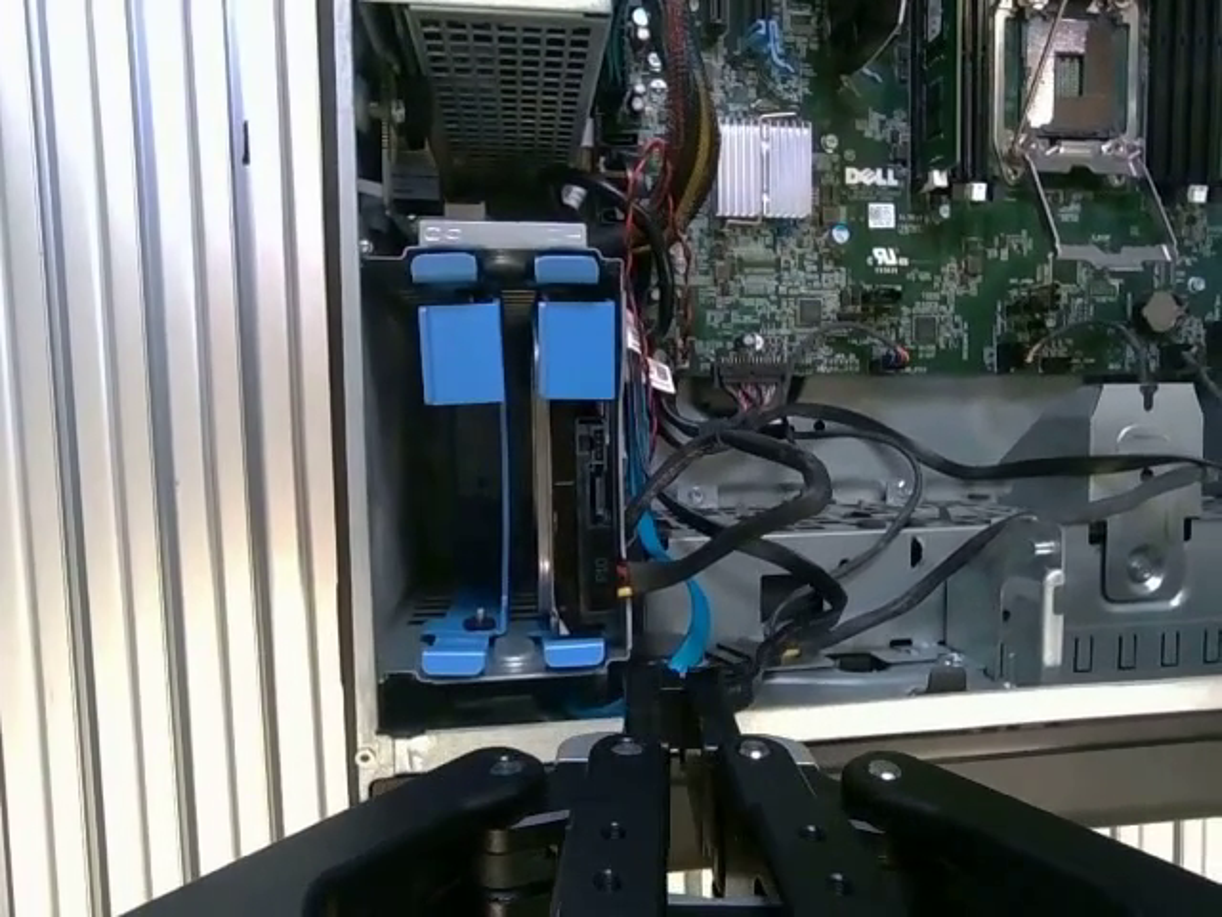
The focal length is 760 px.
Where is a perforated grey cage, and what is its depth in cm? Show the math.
Location: (510, 67)
Edge pixels: (432, 87), (594, 87)
Span in pixels = 594 − 432 = 162 px
Physical span ≈ 5.0 cm
Distance = focal length × physical span ÷ span in pixels = 760 × 5.0 ÷ 162 = 23.5 cm
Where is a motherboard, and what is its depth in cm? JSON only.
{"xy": [982, 209], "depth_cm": 36.4}
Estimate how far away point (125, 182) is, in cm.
32.1
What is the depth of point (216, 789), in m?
0.333
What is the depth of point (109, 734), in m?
0.326
